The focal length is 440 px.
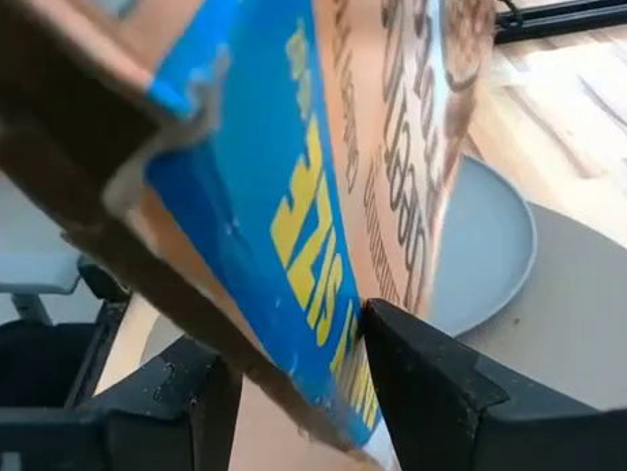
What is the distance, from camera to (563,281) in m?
0.334

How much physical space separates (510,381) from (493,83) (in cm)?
58.7

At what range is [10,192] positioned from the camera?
220.9cm

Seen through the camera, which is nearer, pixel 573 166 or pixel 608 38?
pixel 573 166

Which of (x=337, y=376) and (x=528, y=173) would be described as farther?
(x=528, y=173)

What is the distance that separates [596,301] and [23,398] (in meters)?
0.709

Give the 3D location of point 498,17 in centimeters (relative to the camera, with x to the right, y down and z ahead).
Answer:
(27.4, -32.7, 69.5)

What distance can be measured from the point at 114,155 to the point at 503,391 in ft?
0.198

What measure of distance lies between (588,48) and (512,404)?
700 mm

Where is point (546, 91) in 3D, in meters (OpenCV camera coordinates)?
(0.270, -0.168, 0.548)

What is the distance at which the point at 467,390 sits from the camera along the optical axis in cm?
6.6

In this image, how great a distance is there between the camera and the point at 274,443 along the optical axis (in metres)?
0.265

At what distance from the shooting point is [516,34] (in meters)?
0.662

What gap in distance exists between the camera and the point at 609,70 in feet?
1.856

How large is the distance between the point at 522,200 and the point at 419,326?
34.2 cm

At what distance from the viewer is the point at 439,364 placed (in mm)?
74

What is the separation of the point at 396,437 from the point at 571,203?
0.375 meters

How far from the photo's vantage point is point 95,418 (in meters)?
0.034

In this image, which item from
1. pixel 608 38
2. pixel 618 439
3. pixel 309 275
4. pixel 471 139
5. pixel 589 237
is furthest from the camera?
pixel 608 38

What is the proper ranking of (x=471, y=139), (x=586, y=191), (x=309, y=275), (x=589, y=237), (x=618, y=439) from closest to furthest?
(x=618, y=439) < (x=309, y=275) < (x=589, y=237) < (x=586, y=191) < (x=471, y=139)

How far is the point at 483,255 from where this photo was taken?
0.355 metres

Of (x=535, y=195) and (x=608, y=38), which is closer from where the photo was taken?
(x=535, y=195)

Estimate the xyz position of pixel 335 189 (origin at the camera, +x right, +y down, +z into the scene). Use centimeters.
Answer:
(0.4, -0.9, 8.6)
